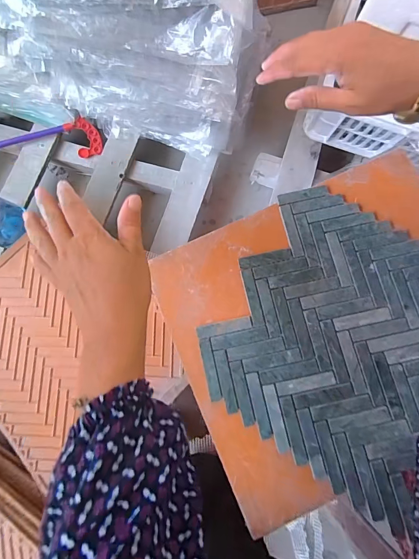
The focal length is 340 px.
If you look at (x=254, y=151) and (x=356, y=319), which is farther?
(x=254, y=151)

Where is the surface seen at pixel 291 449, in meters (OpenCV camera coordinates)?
(0.080, 0.158, 0.399)

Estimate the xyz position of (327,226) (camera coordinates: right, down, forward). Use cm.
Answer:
(13.9, -7.0, 40.2)

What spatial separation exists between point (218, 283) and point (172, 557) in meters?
0.24

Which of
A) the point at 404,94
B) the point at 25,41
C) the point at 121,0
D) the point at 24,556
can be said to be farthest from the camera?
the point at 24,556

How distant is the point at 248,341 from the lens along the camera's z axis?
403 mm

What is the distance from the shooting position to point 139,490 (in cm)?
21.0

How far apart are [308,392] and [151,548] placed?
236 mm

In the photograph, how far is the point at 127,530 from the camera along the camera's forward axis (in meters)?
0.20

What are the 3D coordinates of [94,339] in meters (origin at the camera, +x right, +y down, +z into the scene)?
(-0.078, 0.035, 0.238)

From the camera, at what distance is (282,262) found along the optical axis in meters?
0.40

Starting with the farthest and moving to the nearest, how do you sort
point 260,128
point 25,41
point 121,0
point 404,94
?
point 260,128 > point 25,41 > point 121,0 > point 404,94

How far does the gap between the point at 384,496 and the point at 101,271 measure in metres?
0.35

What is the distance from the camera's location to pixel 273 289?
1.325 ft

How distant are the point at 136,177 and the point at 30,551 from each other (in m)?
0.56

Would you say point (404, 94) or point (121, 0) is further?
point (121, 0)

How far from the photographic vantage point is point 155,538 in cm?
21.5

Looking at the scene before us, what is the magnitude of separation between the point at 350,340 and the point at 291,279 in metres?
0.09

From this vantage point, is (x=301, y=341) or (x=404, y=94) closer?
(x=404, y=94)

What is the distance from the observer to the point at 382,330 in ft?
1.33

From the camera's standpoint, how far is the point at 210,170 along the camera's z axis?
633 mm

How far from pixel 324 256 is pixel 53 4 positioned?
0.41 metres

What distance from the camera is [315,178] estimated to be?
627 millimetres
